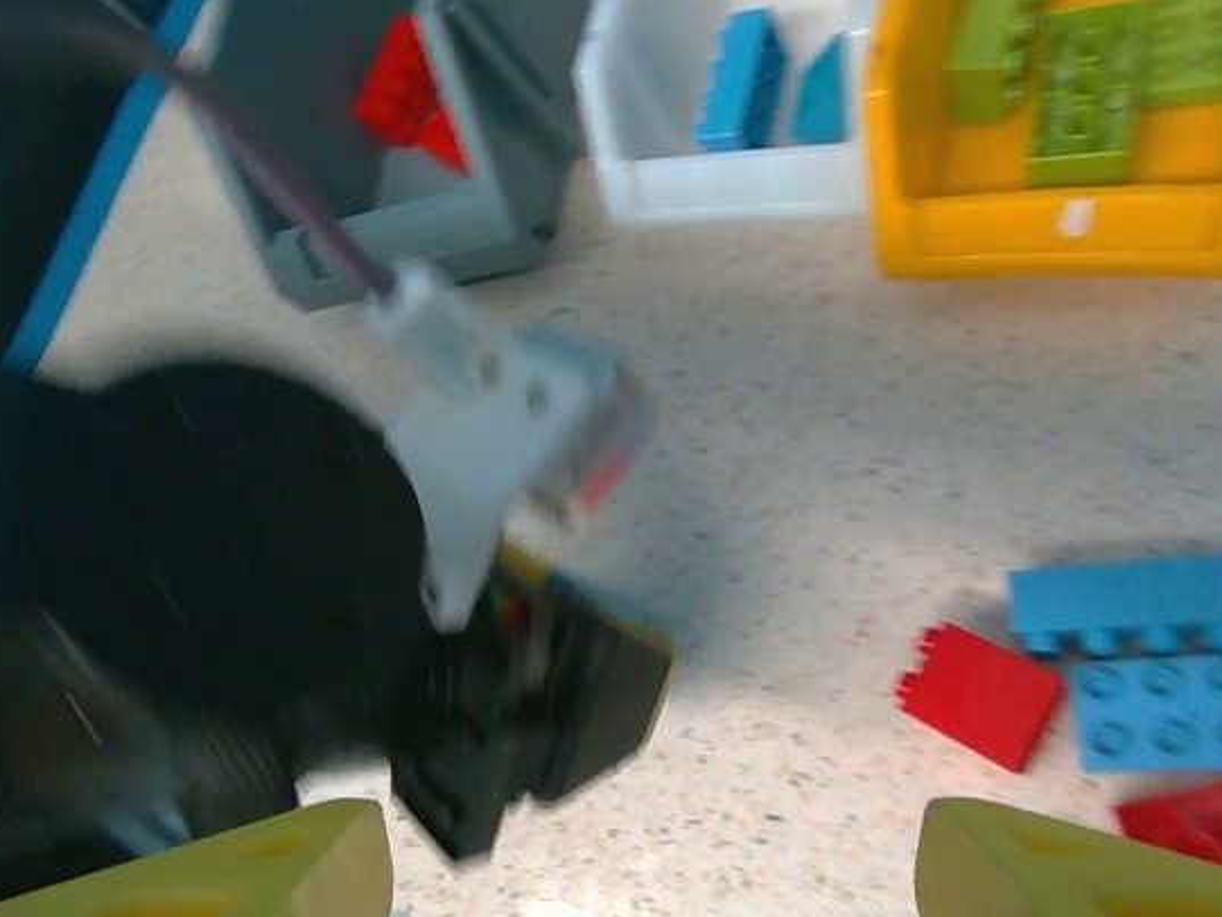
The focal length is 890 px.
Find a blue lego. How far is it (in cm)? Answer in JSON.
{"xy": [1193, 712], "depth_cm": 24.6}
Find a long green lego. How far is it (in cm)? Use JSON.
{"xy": [988, 62], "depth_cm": 31.6}
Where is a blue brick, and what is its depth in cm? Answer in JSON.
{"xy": [737, 118], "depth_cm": 36.4}
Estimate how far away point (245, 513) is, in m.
0.122
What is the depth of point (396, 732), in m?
0.217
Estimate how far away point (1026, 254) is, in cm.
29.3
